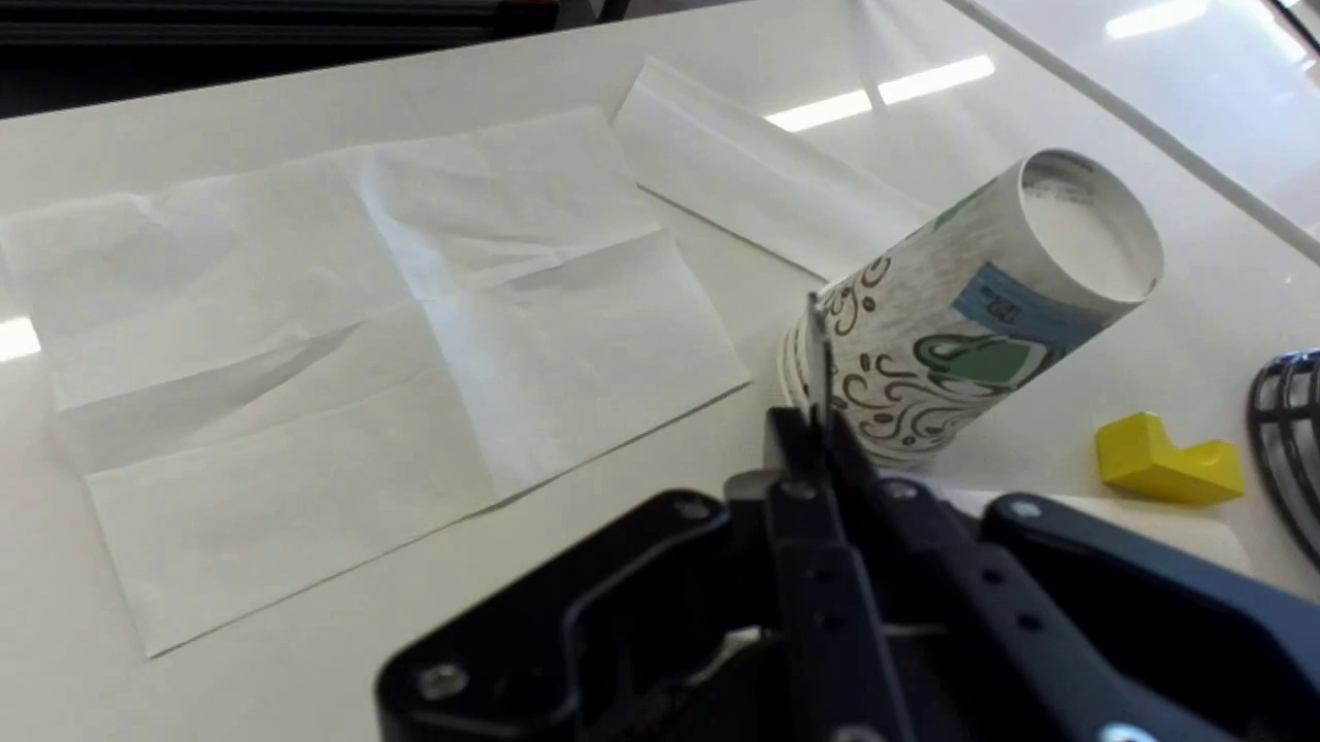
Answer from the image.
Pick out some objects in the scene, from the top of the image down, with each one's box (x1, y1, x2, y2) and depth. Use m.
1. white paper napkin: [614, 59, 927, 280], 0.374 m
2. white paper napkin: [0, 109, 748, 654], 0.260 m
3. white paper cup: [779, 149, 1163, 468], 0.247 m
4. yellow toy block: [1095, 412, 1246, 506], 0.368 m

